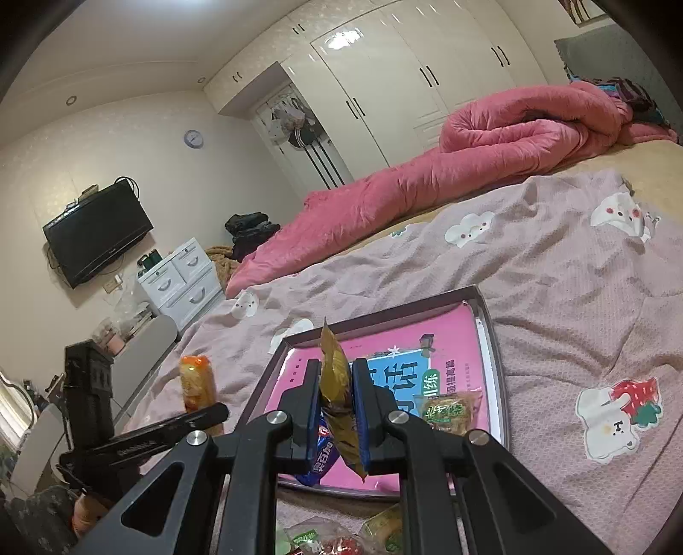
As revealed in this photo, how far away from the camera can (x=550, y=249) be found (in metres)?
0.254

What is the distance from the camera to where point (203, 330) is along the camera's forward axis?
0.628 m

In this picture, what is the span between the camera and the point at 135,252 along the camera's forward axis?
1.434 metres

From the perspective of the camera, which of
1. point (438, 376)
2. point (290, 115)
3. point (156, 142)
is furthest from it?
point (290, 115)

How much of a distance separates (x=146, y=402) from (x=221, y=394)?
1.087ft

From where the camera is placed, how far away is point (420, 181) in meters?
0.627

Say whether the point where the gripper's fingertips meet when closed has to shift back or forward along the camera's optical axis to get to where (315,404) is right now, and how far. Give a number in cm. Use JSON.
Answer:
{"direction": "back", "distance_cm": 4.2}

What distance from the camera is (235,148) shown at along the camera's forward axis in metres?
2.506

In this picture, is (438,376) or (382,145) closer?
(438,376)

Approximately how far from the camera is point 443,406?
184mm

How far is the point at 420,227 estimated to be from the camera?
50.1 cm

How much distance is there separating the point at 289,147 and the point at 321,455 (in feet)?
11.605

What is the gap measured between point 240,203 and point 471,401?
2.751 metres

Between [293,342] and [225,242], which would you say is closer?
[293,342]

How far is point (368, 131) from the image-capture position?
2.139 m

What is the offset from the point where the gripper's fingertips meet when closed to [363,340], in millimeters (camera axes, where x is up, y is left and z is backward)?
(-20, -33, -223)

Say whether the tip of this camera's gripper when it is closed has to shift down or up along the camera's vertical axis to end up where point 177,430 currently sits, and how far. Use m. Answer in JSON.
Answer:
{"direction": "down", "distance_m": 0.063}

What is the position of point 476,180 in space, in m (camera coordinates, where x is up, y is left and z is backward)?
(0.303, -0.353, -0.555)

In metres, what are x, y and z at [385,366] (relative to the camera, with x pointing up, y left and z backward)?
(-0.079, -0.054, -0.292)

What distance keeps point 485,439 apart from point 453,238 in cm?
41.4

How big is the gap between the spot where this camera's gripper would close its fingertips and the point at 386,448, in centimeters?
6.4

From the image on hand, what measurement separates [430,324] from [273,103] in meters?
3.496

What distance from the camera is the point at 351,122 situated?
212.0 centimetres

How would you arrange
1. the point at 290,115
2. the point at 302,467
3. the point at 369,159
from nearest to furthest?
the point at 302,467
the point at 369,159
the point at 290,115

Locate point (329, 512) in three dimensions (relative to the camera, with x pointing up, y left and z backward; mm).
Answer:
(-189, 8, -176)

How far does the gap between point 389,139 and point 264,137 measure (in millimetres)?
1779

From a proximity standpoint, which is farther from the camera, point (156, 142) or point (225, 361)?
point (156, 142)
